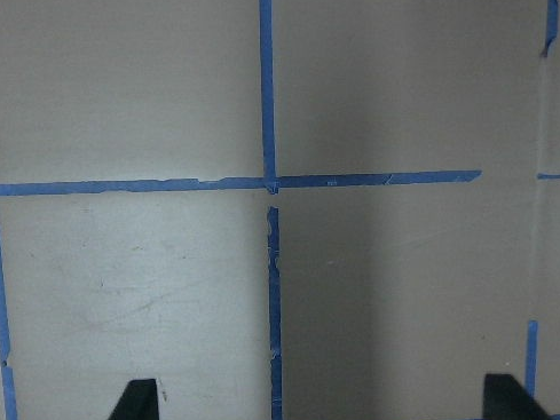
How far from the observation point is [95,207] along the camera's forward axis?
0.457m

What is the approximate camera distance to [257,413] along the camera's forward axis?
505 millimetres

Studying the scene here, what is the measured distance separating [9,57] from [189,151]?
0.161 metres

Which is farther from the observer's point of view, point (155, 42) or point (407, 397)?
point (407, 397)

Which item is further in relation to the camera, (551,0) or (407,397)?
(407,397)

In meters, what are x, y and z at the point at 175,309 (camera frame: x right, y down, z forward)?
(-0.093, 0.089, 0.480)

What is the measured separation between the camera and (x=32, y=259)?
46.4cm

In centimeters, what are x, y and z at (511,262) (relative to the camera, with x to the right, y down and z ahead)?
(21.1, 4.8, 48.8)

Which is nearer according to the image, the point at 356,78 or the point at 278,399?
the point at 356,78

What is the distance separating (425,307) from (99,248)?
0.971 ft

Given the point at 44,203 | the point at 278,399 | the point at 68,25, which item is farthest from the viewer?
the point at 278,399

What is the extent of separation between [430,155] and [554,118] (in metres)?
0.114

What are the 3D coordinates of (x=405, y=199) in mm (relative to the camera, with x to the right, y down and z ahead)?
(111, -9, 471)

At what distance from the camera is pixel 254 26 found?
433 millimetres

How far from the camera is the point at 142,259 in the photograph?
1.538ft

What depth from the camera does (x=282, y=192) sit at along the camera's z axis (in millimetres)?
463

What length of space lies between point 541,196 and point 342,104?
19.7cm

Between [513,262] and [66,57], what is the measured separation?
426 mm

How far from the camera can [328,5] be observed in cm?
43.2

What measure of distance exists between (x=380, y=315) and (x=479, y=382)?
12.0cm

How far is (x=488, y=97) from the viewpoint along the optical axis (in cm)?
45.5

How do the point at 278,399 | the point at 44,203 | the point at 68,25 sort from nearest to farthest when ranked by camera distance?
1. the point at 68,25
2. the point at 44,203
3. the point at 278,399

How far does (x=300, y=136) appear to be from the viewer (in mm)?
454
